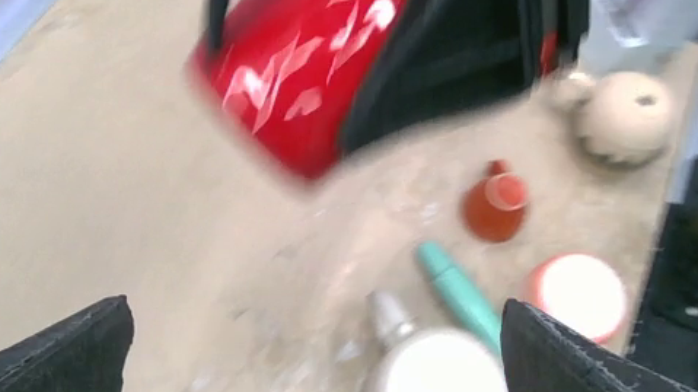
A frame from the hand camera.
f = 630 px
Q: Is my hand over to the right of the teal tube?
[A] No
[B] Yes
A: A
Q: In the image, to move the red mug to the teal tube, is the direction down or up?
[A] down
[B] up
A: A
Q: Moving the red mug horizontally to reach the teal tube: right or left?
[A] right
[B] left
A: A
